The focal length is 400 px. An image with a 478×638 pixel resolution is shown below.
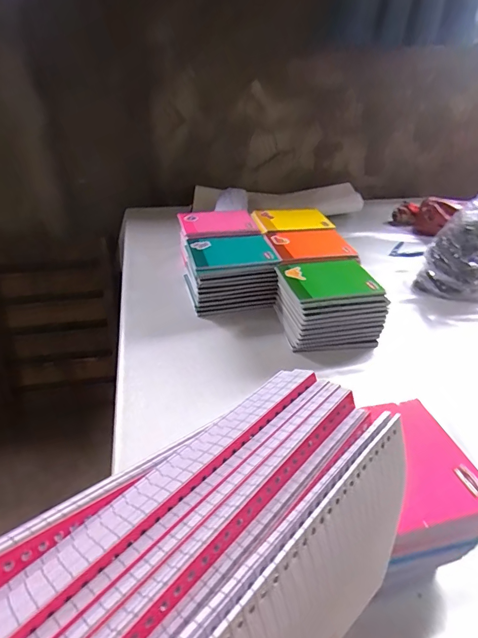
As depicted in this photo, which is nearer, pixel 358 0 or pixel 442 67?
pixel 358 0

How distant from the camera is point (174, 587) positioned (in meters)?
0.143

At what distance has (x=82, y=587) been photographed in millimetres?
145

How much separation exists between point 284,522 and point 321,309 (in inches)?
26.24

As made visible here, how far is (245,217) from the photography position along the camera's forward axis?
1.105 meters

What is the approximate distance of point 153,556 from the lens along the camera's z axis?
152 millimetres

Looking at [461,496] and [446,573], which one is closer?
[461,496]

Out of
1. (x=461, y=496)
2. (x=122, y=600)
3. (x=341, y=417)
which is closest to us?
(x=122, y=600)

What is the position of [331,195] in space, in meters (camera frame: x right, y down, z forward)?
(0.329, -0.441, 1.424)

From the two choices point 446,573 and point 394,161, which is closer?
point 446,573

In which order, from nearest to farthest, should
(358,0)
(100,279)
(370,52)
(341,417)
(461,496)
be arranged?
1. (341,417)
2. (461,496)
3. (358,0)
4. (370,52)
5. (100,279)

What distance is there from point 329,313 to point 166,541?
2.304 feet

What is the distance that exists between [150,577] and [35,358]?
1645 millimetres

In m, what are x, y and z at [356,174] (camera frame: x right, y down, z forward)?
(0.475, -0.586, 1.623)

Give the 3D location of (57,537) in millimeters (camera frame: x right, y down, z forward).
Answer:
(-77, 93, 170)

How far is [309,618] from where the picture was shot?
0.559 ft

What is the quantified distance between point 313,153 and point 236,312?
0.953m

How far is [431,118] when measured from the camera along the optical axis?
1.520m

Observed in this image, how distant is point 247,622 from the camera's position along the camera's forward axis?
140mm

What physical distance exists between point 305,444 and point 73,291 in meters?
1.531

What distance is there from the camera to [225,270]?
901 millimetres

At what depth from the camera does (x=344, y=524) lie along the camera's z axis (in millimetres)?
184

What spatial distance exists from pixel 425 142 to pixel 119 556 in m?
1.837
